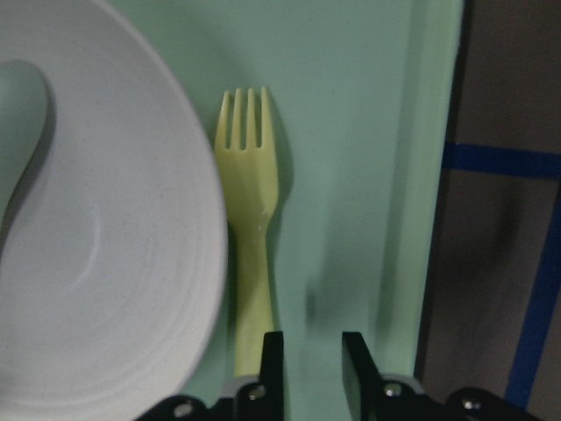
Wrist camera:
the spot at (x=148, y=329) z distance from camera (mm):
182
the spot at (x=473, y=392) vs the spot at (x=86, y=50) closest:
spot at (x=473, y=392)
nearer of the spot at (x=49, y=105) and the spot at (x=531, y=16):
spot at (x=531, y=16)
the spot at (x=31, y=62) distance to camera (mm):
169
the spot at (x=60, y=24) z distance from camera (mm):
158
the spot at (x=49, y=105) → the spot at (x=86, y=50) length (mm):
31
